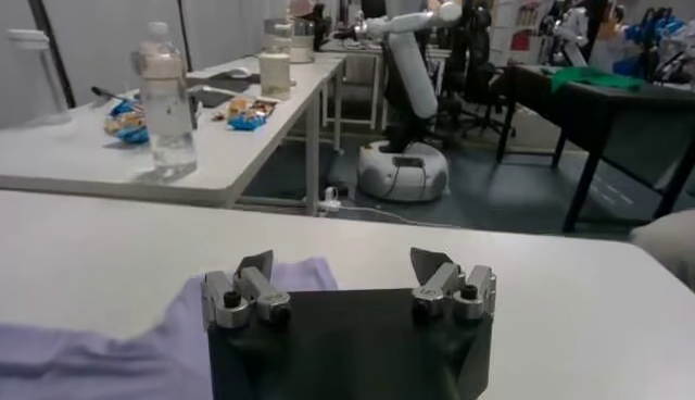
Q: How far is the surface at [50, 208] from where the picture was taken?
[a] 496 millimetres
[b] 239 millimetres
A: a
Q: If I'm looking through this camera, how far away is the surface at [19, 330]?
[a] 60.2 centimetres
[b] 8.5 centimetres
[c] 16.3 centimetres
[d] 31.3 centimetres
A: d
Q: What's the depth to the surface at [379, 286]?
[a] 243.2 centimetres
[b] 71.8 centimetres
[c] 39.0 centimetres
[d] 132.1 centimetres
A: c
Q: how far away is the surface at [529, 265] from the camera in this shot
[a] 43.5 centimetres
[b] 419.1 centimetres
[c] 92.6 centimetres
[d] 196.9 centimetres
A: a
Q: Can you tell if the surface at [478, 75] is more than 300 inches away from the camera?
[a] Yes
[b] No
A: b
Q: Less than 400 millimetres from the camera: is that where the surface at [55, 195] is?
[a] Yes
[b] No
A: b
